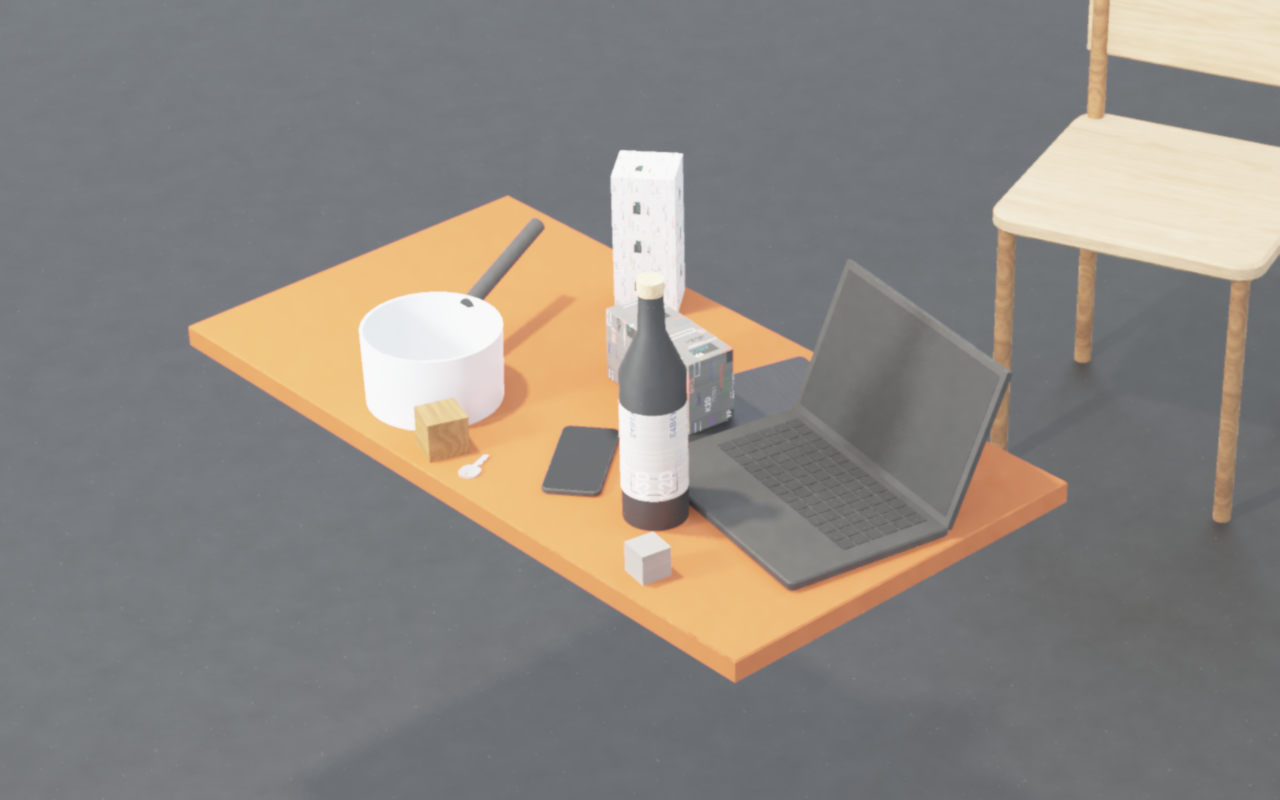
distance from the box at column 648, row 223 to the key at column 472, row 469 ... 0.44 metres
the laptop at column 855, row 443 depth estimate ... 3.77 metres
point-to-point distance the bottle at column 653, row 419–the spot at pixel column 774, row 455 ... 0.24 metres
